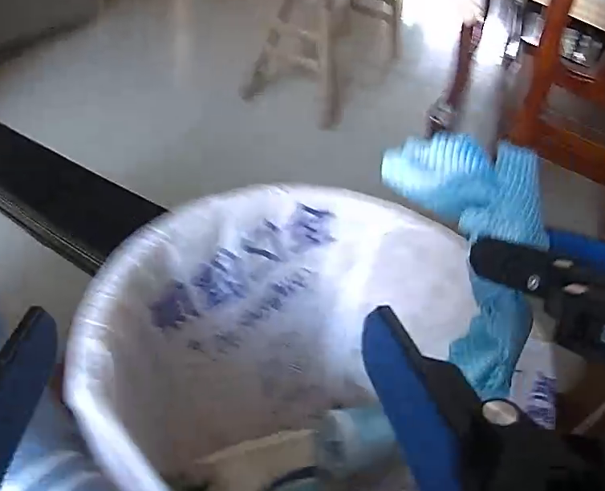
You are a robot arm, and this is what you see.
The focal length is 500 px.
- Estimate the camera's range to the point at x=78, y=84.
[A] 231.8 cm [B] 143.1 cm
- B
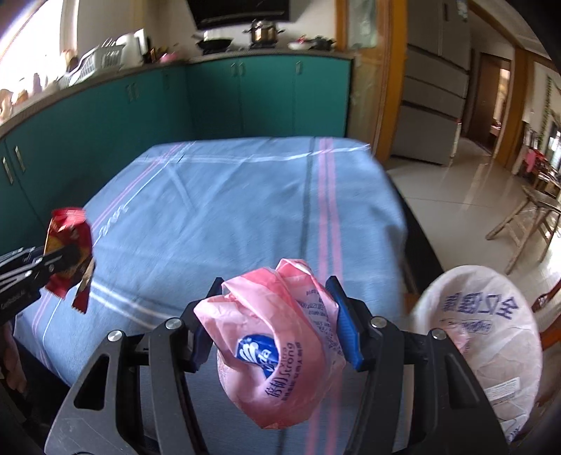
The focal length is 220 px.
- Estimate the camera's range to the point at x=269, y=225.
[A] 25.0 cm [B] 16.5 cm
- A
